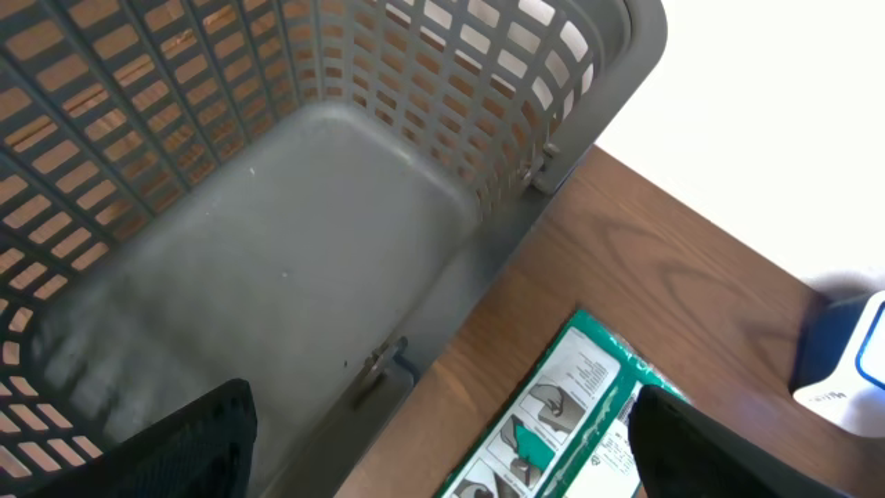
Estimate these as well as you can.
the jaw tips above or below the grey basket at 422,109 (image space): Below.
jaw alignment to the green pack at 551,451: 9.2 cm to the right and 26.0 cm down.
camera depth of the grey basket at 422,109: 42.5 cm.
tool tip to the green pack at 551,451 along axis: 20.4 cm.
